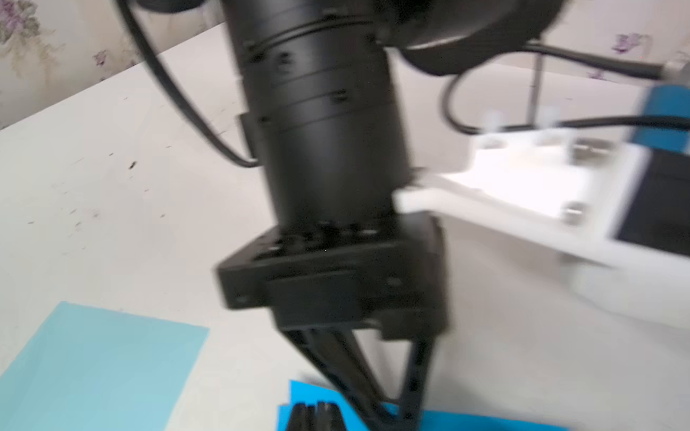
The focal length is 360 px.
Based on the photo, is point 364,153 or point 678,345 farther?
point 678,345

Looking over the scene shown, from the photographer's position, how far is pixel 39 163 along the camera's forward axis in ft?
1.198

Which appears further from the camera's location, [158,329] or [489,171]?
[158,329]

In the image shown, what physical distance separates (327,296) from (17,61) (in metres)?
0.629

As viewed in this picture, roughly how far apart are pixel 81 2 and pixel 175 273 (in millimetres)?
509

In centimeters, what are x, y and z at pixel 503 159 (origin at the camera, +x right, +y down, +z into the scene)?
(5.2, -1.7, 12.6)

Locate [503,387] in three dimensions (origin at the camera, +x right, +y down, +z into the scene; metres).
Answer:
(0.076, 0.078, 0.183)

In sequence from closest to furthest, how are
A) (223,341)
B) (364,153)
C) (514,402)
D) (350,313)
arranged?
(350,313), (364,153), (514,402), (223,341)

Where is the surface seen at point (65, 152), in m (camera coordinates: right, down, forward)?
(-0.318, -0.066, 0.374)

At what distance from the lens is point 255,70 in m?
0.117

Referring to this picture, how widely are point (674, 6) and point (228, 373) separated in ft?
1.559

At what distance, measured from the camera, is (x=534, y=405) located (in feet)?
0.580

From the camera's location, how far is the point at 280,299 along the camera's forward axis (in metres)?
0.101

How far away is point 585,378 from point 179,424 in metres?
0.201

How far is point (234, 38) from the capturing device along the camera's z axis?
0.395 feet

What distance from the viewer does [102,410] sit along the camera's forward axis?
7.14 inches

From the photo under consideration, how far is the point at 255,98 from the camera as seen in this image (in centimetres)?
11.9

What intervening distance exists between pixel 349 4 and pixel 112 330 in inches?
8.81

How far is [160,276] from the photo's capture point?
0.795ft

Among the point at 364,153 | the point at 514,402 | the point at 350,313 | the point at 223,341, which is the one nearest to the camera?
the point at 350,313

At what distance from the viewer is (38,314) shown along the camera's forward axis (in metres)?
0.226

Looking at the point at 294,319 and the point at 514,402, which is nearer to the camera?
the point at 294,319

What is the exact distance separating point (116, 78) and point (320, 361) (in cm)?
56.4
